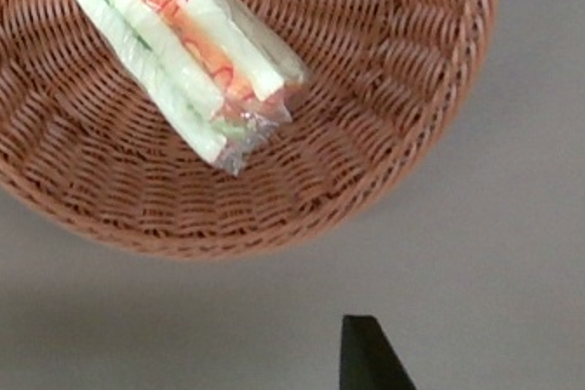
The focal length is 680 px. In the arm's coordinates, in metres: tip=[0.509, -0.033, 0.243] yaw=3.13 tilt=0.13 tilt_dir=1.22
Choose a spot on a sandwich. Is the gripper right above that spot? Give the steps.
Sandwich: at (178, 30)
Going straight down, the gripper lands at: (192, 78)
Error right in the picture: about -0.001 m
Error up in the picture: about 0.046 m
Picture right, in the arm's axes = (cos(yaw), sin(yaw)) = (cos(3.13), sin(3.13)) = (-1.000, 0.012)
Picture up, in the arm's axes = (-sin(yaw), cos(yaw)) = (-0.012, -1.000)
Move = error right * picture right + error up * picture up = -0.001 * (-1.000, 0.012) + 0.046 * (-0.012, -1.000) = (0.000, -0.046) m
Goal = tip + move = (0.509, -0.033) + (0.000, -0.046) = (0.509, -0.079) m
Distance to move = sqrt(0.000^2 + (-0.046)^2) = 0.046 m
Lined up (within 0.02 m)? 0.046 >= 0.02, so no
